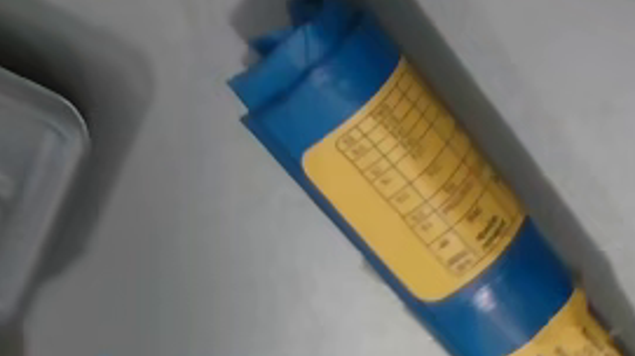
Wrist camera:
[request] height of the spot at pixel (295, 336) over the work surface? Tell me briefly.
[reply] Its height is 0 millimeters.
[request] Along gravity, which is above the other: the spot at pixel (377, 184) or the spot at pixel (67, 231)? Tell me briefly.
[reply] The spot at pixel (377, 184) is higher.
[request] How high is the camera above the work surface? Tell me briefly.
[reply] The camera is at 342 millimeters.
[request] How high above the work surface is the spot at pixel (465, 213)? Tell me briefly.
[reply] It's 28 millimeters up.
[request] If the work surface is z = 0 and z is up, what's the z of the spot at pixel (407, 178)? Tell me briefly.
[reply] It's 29 millimeters up.
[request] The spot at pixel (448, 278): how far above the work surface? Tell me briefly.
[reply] Its height is 28 millimeters.
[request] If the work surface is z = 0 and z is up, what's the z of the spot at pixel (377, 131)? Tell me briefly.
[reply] Its height is 29 millimeters.
